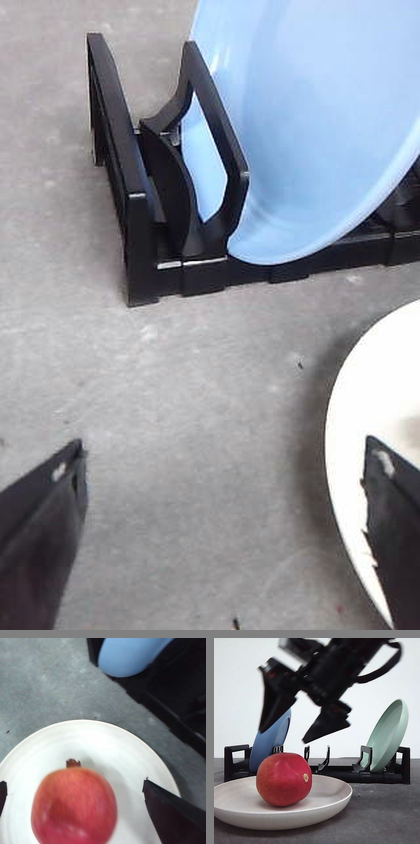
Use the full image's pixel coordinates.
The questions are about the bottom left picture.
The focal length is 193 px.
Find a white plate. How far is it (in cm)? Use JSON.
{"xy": [106, 741], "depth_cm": 22.6}
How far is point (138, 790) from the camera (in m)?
0.21
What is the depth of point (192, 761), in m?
0.21
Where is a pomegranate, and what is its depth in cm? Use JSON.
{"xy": [74, 807], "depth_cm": 14.1}
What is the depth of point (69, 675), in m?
0.27
